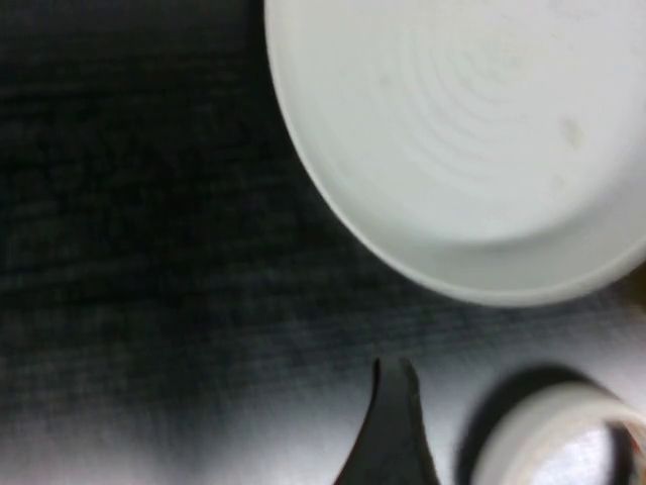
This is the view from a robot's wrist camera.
Please tell me the depth of the point at <343, 206> as seen from the camera. In millimetres, please. Tell me briefly.
Answer:
Estimated at 235 millimetres.
Has the point at <306, 91> got more than 90 millimetres of space between it and the camera? Answer yes or no.
Answer:
yes
closest to cam between the point at <21, 153> and the point at <530, 239>? Answer in a sentence.
Answer:
The point at <21, 153> is nearer the lens.
What's the range from the camera to the point at <491, 178>, in millimetres? Tell me briefly.
Answer:
Roughly 253 millimetres from the viewpoint.
